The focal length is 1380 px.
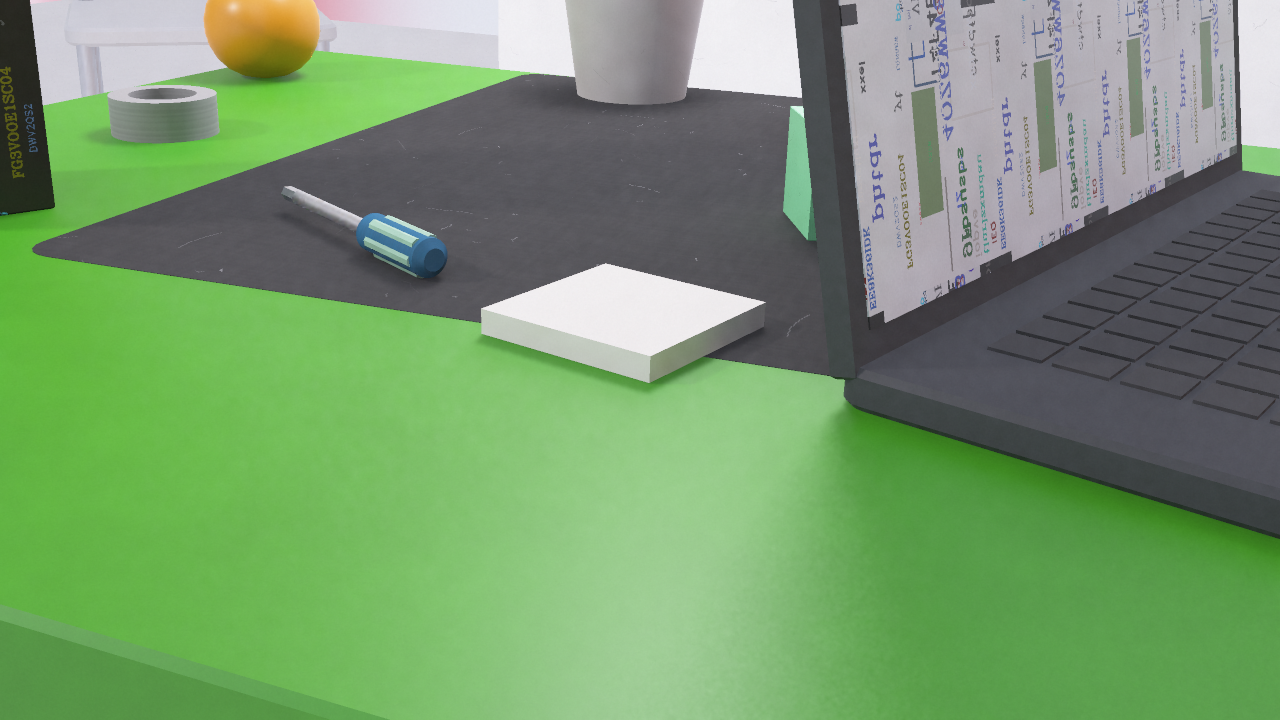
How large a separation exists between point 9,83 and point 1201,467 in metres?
0.434

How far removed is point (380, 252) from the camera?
0.477 metres

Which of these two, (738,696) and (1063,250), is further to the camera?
(1063,250)

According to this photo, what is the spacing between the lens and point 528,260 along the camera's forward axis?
0.493 m

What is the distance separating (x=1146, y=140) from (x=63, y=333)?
390mm

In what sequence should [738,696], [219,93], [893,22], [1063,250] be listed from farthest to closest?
[219,93] → [1063,250] → [893,22] → [738,696]

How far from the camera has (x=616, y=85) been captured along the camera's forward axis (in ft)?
2.568

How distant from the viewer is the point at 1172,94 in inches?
21.44

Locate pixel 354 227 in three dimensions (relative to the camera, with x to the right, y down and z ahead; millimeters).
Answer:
(-103, -48, 499)

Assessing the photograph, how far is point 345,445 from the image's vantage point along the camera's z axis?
13.45 inches

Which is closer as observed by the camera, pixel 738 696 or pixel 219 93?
pixel 738 696

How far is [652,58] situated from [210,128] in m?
0.247

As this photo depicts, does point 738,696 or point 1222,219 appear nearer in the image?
point 738,696

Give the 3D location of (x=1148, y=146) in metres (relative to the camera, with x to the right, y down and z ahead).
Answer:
(0.195, -0.082, 0.527)

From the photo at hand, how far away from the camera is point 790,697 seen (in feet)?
0.811

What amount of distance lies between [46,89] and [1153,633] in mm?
4453

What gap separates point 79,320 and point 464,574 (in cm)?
20.0

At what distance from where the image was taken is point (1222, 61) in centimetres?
59.0

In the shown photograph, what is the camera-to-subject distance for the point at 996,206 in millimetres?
428

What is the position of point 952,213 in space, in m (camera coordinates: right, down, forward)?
(0.092, -0.043, 0.406)

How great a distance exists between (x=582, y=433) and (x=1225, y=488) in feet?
0.504

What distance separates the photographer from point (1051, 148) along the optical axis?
458 millimetres

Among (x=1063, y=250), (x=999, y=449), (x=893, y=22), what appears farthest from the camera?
(x=1063, y=250)
